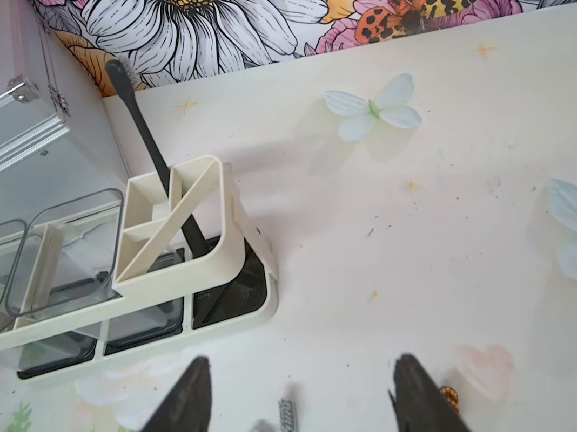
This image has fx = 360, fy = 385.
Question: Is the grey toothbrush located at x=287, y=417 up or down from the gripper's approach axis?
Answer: Down

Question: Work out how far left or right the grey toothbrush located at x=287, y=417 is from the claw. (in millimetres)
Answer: 11 mm left

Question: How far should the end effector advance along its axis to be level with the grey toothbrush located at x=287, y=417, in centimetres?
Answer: 9.0 cm

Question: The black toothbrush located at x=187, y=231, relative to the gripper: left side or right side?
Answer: Left

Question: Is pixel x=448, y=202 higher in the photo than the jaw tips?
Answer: Yes

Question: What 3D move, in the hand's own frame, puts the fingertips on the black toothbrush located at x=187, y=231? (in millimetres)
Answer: 82 mm left, 65 mm down, 143 mm forward

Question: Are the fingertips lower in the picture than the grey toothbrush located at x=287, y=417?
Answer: No

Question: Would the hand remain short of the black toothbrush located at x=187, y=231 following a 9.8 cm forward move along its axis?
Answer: Yes

